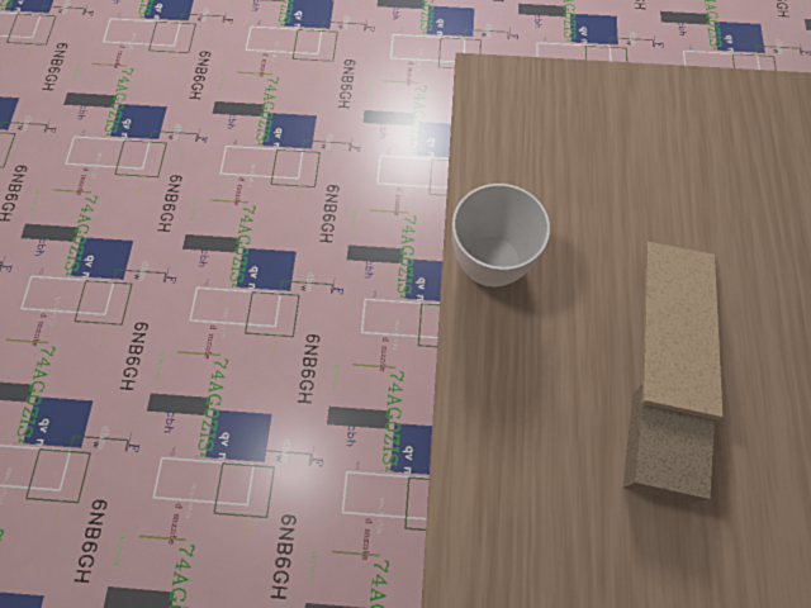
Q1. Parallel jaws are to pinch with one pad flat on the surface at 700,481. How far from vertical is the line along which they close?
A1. around 0°

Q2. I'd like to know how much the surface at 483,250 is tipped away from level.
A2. around 0°

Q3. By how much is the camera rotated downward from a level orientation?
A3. around 68°

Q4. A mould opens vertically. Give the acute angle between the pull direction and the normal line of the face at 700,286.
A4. around 13°

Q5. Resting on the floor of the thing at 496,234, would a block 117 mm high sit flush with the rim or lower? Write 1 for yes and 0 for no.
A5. 0

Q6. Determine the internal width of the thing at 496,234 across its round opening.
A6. around 86 mm

